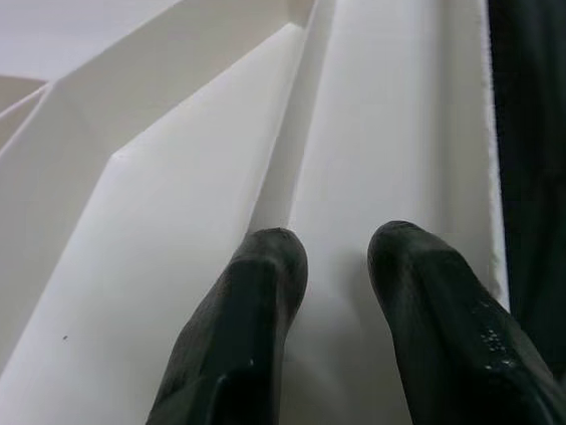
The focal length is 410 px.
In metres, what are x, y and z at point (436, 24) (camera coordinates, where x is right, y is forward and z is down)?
(0.068, 0.178, -0.083)

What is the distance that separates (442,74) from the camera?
6.34 inches

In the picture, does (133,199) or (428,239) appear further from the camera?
(133,199)

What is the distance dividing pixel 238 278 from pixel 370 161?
8.9cm

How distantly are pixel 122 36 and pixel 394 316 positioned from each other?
0.135m

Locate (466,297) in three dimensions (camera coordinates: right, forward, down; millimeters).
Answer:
(29, 63, 13)

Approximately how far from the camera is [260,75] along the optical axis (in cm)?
18.3

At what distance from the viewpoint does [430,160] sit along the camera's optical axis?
137 mm

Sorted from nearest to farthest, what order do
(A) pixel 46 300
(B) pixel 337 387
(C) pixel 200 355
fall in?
(C) pixel 200 355
(B) pixel 337 387
(A) pixel 46 300

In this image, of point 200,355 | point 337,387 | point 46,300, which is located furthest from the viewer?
point 46,300

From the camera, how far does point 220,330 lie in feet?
0.203

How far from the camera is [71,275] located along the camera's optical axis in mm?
137

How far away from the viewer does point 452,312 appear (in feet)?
0.201

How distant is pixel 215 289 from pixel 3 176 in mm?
92

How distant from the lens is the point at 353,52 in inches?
7.17

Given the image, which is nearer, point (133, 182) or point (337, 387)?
point (337, 387)

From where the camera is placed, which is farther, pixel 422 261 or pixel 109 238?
pixel 109 238

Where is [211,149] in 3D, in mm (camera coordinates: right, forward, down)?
(-28, 161, -25)

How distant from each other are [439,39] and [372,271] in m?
0.127

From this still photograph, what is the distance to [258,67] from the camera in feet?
0.610

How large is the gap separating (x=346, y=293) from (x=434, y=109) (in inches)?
3.28

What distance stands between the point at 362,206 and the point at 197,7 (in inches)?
4.21

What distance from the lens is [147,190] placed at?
15.6cm
